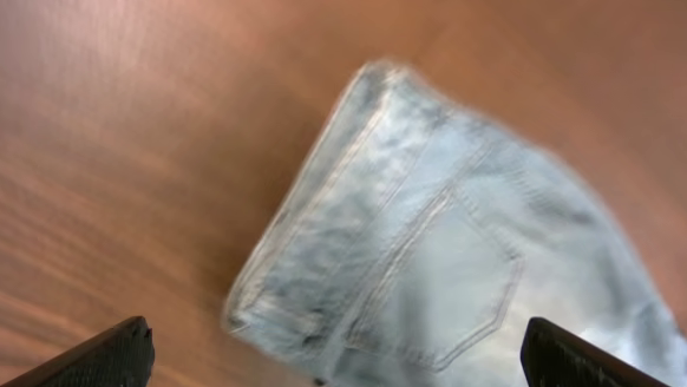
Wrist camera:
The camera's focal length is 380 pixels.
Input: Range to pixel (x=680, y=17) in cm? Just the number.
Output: 33.1
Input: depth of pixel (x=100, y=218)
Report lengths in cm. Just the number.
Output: 22.6
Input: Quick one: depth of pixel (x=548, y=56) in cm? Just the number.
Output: 30.0
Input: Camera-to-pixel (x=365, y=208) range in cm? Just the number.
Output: 22.1
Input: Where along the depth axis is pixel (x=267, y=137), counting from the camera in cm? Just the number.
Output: 24.7
